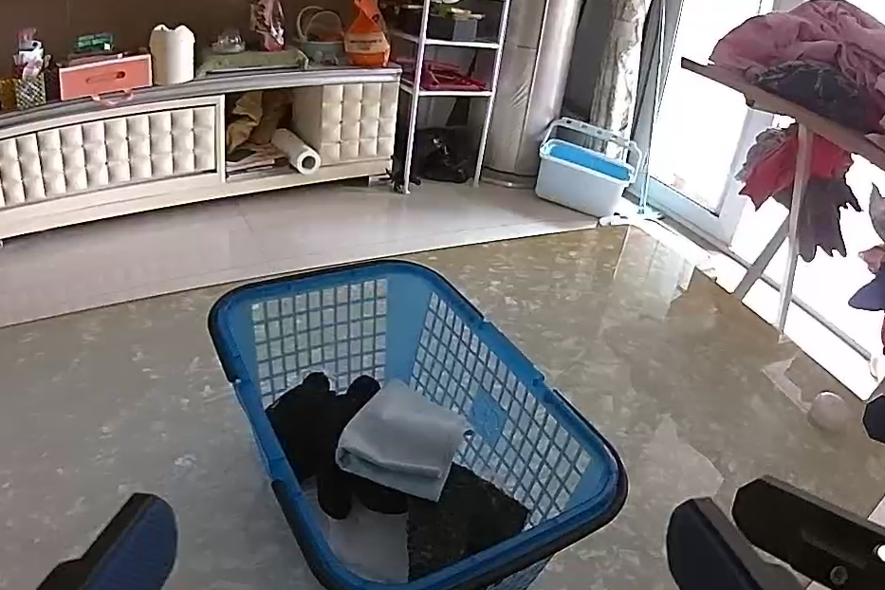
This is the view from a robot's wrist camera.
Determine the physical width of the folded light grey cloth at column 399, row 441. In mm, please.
65 mm
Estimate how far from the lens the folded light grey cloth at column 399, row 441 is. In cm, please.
33.2 cm
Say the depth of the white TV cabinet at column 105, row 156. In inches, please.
56.1 in
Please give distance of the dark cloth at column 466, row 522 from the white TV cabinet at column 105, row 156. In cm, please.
154.6 cm
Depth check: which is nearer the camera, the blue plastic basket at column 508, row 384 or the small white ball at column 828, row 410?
The blue plastic basket
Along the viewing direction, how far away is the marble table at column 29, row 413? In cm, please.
43.6 cm
